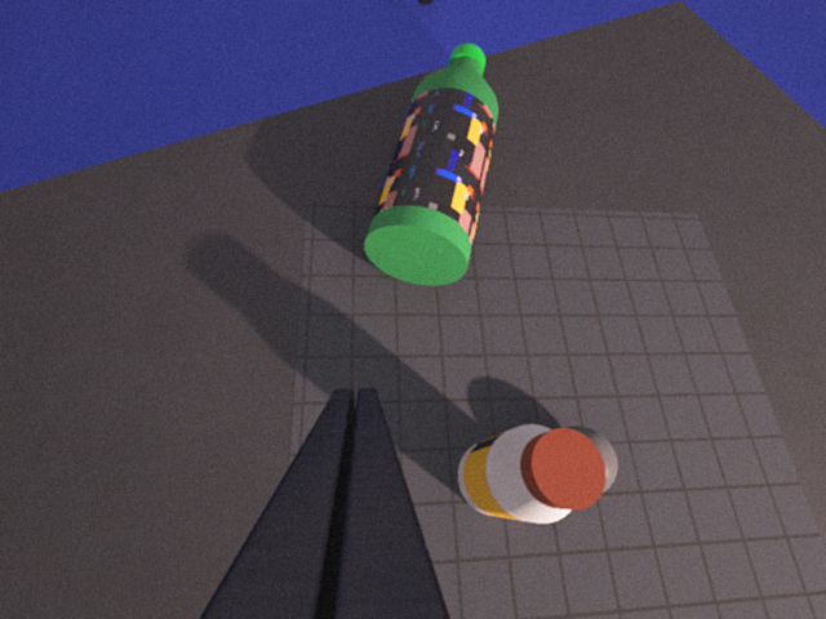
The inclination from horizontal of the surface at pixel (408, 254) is 90°.
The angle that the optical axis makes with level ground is 65°.
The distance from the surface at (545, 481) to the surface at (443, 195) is 16.9 centimetres.
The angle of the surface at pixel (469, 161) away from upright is 57°.
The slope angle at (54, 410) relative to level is 0°.
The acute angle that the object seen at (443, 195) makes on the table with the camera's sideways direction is 77°.
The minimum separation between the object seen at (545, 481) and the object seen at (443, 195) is 10.4 centimetres.
